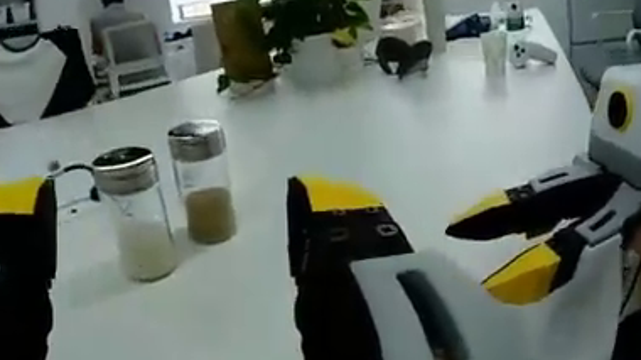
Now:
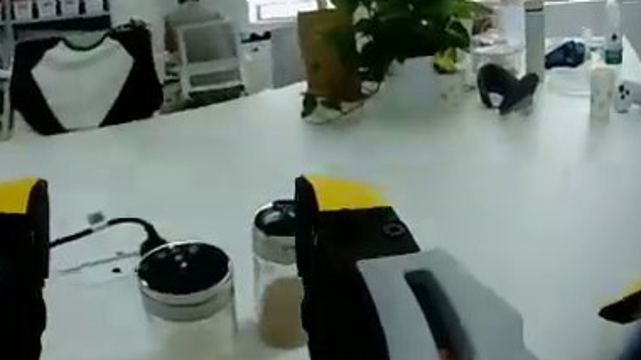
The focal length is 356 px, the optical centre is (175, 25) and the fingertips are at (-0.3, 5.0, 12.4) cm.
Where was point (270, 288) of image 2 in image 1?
[192, 197]
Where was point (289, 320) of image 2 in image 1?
[213, 222]
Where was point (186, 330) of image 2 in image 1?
[128, 226]
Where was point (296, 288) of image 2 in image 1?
[216, 195]
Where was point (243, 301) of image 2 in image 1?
[173, 212]
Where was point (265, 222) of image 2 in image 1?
[177, 132]
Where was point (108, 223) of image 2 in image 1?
[64, 170]
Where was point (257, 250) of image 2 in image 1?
[172, 153]
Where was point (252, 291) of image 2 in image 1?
[178, 205]
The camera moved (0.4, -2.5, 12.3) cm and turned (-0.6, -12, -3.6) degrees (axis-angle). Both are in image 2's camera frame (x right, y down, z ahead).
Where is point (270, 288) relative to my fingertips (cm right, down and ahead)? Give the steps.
In image 1: (192, 197)
Lens distortion: too large to triangulate
Depth by eye: about 18.4 cm
Right of the camera: about 6.4 cm
Down from the camera: about 17.6 cm
Offset = (right, down, depth) - fingertips = (6.4, 17.6, 18.4) - (-0.3, 5.0, 12.4) = (6.7, 12.6, 6.0) cm
Would closing now pinch that exact spot? no
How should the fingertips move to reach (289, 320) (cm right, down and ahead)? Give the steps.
In image 1: (213, 222)
Lens distortion: too large to triangulate
Depth by eye: about 17.6 cm
Right of the camera: about 8.1 cm
Down from the camera: about 20.8 cm
Offset = (right, down, depth) - fingertips = (8.1, 20.8, 17.6) - (-0.3, 5.0, 12.4) = (8.4, 15.8, 5.2) cm
Would closing now pinch that exact spot? no
